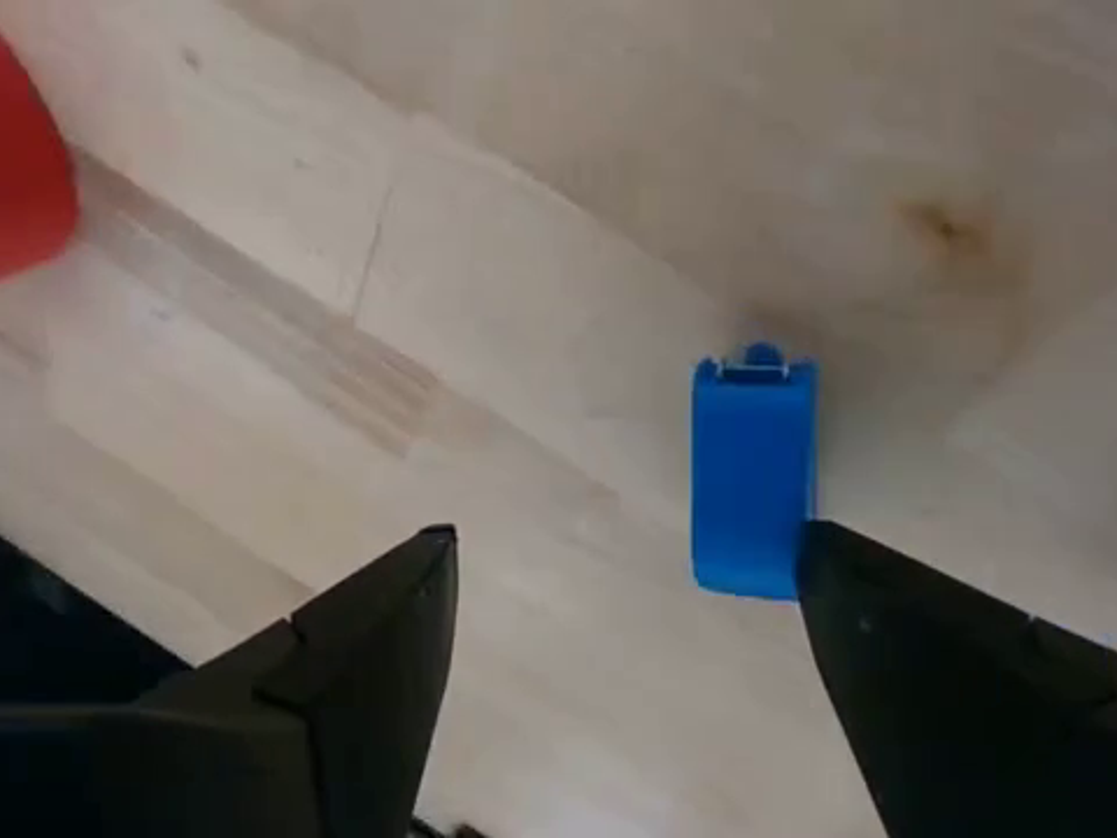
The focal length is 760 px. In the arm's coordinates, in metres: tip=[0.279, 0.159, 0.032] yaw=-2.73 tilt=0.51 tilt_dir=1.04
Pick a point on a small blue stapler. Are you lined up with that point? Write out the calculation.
Small blue stapler: pixel (752, 473)
Spot straight below the gripper: (688, 423)
Gap right in the picture ≈ 0.014 m
Gap up in the picture ≈ 0.008 m, after correcting for the viewing angle (in raw pixels, the point is below the landing spot)
Picture right, in the arm's axes = (cos(yaw), sin(yaw)) = (cos(-2.73), sin(-2.73)) = (-0.916, -0.400)
Picture up, in the arm's axes = (-sin(yaw), cos(yaw)) = (0.400, -0.916)
Move = gap right · picture right + gap up · picture up = 0.014 · (-0.916, -0.400) + 0.008 · (0.400, -0.916) = (-0.010, -0.013) m
Target = tip + move = (0.279, 0.159) + (-0.010, -0.013) = (0.269, 0.146) m
Length of the move = √((-0.010)² + (-0.013)²) = 0.016 m
Lined up (within 0.02 m)? 0.016 < 0.02, so yes
